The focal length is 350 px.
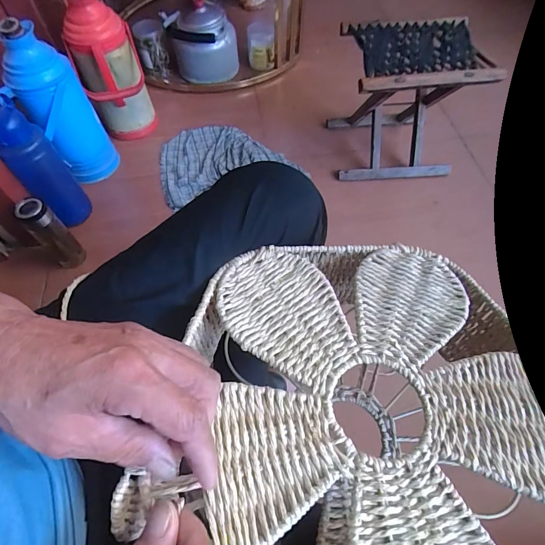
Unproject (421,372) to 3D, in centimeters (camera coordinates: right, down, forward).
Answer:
(12.6, 8.5, 30.0)

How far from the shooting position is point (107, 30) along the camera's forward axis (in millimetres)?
847

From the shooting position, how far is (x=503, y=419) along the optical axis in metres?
0.280

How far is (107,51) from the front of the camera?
870 millimetres

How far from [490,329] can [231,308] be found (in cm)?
26.3

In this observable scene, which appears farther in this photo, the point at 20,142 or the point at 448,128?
the point at 448,128

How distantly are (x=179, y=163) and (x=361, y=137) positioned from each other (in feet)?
1.829

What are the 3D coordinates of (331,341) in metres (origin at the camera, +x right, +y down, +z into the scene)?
(0.052, 0.060, 0.312)

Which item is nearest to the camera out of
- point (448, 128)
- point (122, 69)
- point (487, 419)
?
point (487, 419)

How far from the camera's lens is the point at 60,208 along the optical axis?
879 millimetres

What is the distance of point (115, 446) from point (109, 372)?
0.050 meters

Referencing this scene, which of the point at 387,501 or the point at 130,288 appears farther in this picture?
the point at 130,288

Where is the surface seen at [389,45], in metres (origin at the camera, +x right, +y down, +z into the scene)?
(0.282, -0.548, 0.855)

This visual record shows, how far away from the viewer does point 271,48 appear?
4.049 feet

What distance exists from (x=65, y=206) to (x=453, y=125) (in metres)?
1.109

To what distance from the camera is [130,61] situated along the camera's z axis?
90.7cm

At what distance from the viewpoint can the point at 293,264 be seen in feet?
1.171

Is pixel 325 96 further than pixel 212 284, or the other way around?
pixel 325 96

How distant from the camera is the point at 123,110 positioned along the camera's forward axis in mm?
1002

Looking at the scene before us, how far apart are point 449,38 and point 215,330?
93.2cm

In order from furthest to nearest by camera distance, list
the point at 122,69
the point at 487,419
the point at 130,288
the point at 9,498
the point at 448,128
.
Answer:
the point at 448,128 > the point at 122,69 > the point at 130,288 > the point at 487,419 > the point at 9,498

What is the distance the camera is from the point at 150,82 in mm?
1211

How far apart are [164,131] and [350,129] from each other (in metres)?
0.583
